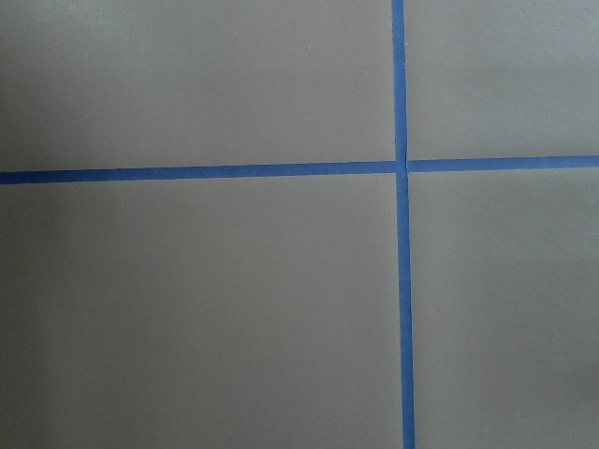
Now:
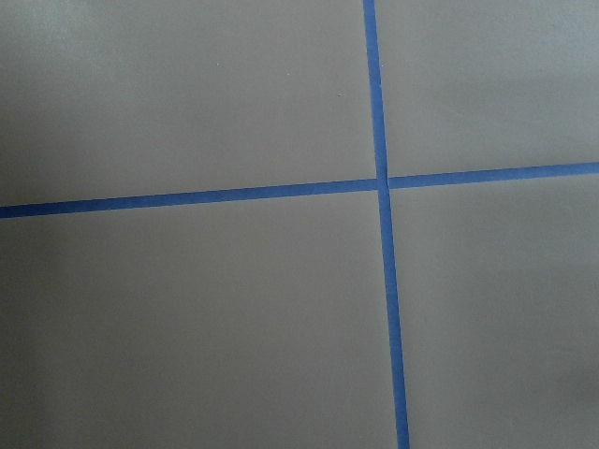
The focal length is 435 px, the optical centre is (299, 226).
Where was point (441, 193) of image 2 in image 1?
[461, 179]
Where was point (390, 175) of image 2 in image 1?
[410, 158]
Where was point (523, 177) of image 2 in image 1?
[546, 166]
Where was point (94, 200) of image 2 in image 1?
[102, 170]
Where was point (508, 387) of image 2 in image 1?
[518, 380]
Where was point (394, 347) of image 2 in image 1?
[404, 334]
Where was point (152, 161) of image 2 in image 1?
[163, 132]
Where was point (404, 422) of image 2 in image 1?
[411, 410]
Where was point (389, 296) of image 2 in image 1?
[402, 282]
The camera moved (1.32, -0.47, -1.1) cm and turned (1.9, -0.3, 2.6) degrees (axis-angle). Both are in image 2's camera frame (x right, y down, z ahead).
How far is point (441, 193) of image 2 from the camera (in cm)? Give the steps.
Match in image 1: (461, 179)
Lens distortion: small
Without the rotation = (461, 179) rotated by (-1.9, 0.3, -2.6) degrees = (461, 186)
Shift in x = 461 - 441 = 20 px
Pixels from centre = 461 - 299 = 162 px
Depth = (focal length * move right - pixels from centre * move ahead) / shift = (435 * 1.32 - 162 * (-1.1)) / 20 = (574.2 - (-178.2)) / 20 = 752.4 / 20 = 37.6 cm
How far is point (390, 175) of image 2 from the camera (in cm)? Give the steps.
Match in image 1: (410, 158)
Lens distortion: small
Without the rotation = (410, 158) rotated by (-1.9, 0.3, -2.6) degrees = (409, 168)
Shift in x = 409 - 390 = 19 px
Pixels from centre = 409 - 299 = 110 px
Depth = (focal length * move right - pixels from centre * move ahead) / shift = (435 * 1.32 - 110 * (-1.1)) / 19 = (574.2 - (-121)) / 19 = 695.2 / 19 = 36.6 cm
